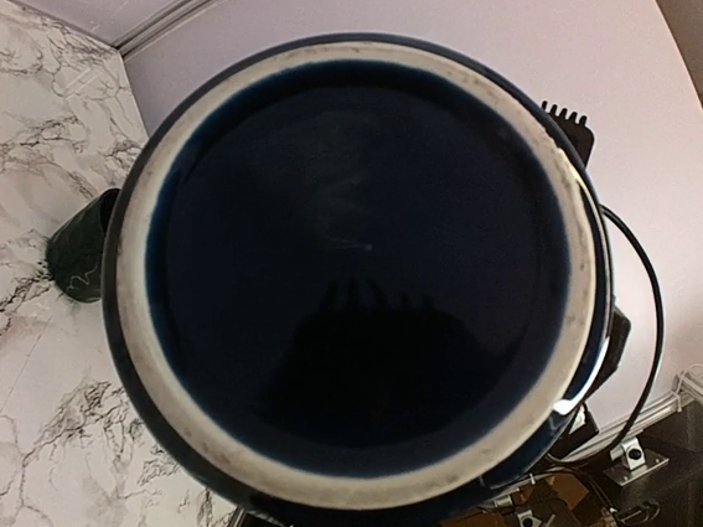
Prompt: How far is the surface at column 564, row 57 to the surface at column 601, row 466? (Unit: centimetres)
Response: Roughly 78.5cm

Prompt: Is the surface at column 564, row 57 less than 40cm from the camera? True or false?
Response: False

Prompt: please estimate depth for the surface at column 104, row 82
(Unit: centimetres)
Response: Roughly 52.3cm

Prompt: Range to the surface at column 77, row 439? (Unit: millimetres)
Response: Roughly 279mm

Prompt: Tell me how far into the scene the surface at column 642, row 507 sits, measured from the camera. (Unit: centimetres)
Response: Roughly 49.5cm

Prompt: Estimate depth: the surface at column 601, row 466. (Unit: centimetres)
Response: Roughly 68.7cm

